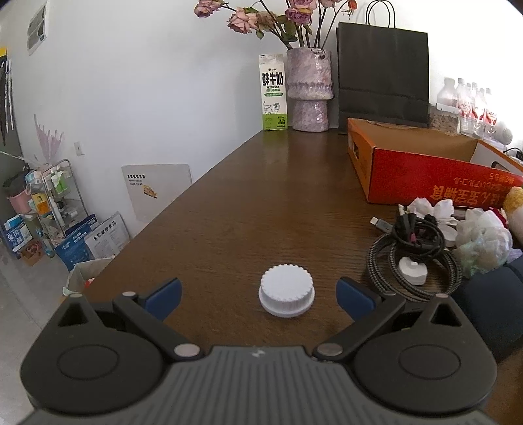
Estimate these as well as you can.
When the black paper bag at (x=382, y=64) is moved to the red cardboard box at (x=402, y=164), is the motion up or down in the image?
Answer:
down
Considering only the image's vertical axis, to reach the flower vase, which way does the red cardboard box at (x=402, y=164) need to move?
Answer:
up
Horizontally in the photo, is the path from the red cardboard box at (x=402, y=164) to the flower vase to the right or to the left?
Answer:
left
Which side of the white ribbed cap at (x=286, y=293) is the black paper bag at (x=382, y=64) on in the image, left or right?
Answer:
right
